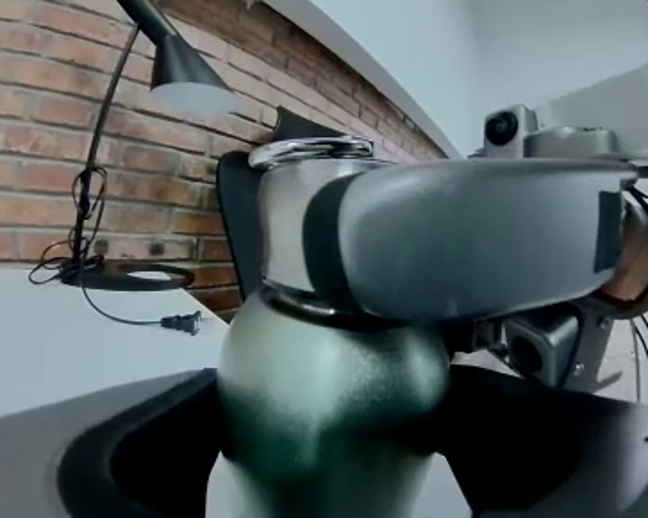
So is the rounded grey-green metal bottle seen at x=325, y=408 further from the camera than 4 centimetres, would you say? Yep.
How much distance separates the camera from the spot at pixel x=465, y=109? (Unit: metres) 1.533 metres, roughly.
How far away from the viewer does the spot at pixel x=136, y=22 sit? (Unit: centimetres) Approximately 28.5 centimetres.
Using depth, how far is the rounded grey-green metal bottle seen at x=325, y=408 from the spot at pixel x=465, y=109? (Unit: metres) I'd say 2.029 metres.
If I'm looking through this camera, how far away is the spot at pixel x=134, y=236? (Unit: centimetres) The spot at pixel x=134, y=236 sits about 46.9 centimetres away.
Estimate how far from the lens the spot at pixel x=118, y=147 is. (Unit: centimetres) The spot at pixel x=118, y=147 sits about 41.1 centimetres away.
